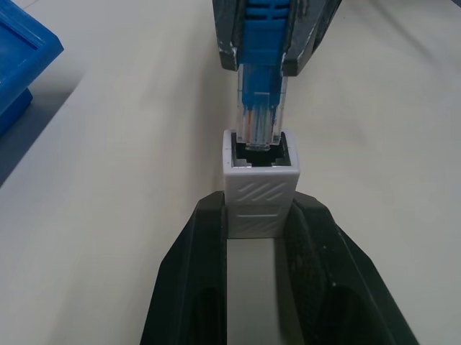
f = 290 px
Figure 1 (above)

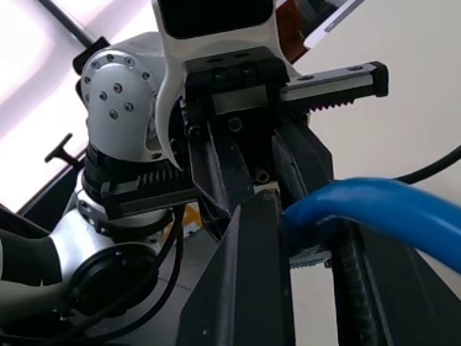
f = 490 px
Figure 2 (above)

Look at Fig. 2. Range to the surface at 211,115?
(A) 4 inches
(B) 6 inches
B
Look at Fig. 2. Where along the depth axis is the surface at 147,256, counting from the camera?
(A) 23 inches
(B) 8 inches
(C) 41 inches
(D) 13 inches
D
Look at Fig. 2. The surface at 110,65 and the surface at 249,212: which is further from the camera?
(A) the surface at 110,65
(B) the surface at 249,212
A
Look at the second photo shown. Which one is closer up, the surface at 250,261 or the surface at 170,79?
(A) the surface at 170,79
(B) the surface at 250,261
B
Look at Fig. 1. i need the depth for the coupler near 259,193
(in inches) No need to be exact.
3 inches
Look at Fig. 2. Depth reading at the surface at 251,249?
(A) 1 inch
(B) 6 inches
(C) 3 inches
C
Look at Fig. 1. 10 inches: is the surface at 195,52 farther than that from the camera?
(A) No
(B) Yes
A
